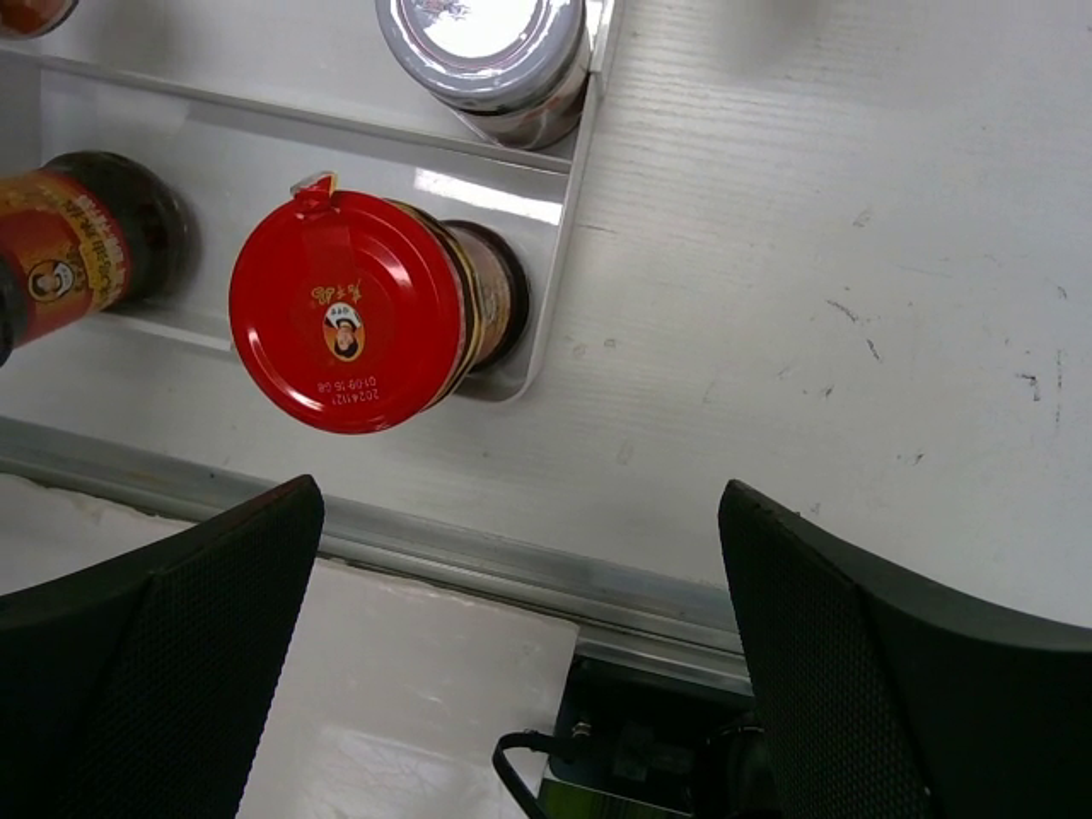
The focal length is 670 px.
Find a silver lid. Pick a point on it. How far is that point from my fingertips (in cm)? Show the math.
Where the fingertips would meet: pixel (518, 494), depth ≈ 14.9 cm
Silver lid: pixel (487, 55), depth ≈ 19.5 cm
Ahead = object depth - fingertip depth = 19.5 - 14.9 = 4.6 cm
Right of the fingertips ≈ -1.1 cm
Down from the fingertips ≈ -12.4 cm
Total distance = √(ahead² + right² + down²) = √(4.6² + (-1.1)² + (-12.4)²) = 13.3 cm
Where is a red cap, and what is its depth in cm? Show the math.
Position in the image: (347, 297)
Edge pixels: (238, 258), (454, 366)
Span in the image = √((454 - 238)² + (366 - 258)²) = 241 px
Real span ≈ 6.3 cm
Depth = focal length × real span / span in the image = 670 × 6.3 / 241 = 17.5 cm
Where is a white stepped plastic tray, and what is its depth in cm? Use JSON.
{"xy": [241, 98], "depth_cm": 30.1}
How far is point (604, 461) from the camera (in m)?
0.320
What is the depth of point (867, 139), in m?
0.275
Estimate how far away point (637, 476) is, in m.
0.320
